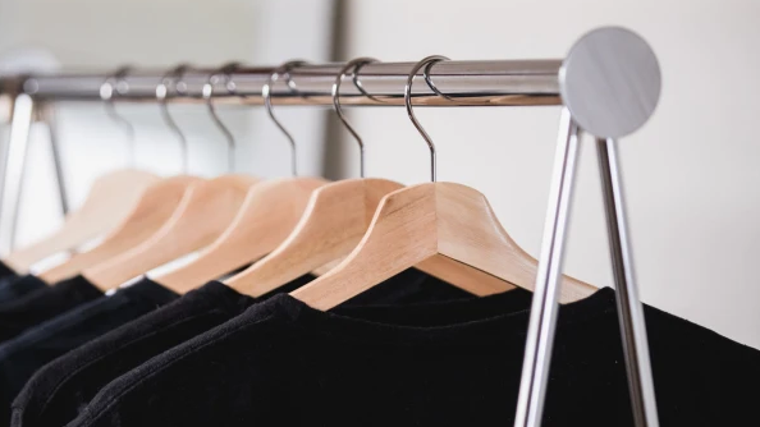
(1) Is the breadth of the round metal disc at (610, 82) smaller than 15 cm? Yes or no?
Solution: Yes
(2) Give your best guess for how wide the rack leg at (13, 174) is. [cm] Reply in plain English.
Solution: About 1.8 cm across.
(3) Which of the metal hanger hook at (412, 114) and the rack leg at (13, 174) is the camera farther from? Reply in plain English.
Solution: The rack leg is further away.
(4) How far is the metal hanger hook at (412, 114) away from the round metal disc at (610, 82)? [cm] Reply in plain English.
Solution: Best guess: 17.8 cm.
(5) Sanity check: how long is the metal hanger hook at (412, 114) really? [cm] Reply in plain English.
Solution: Probably 7.9 cm.
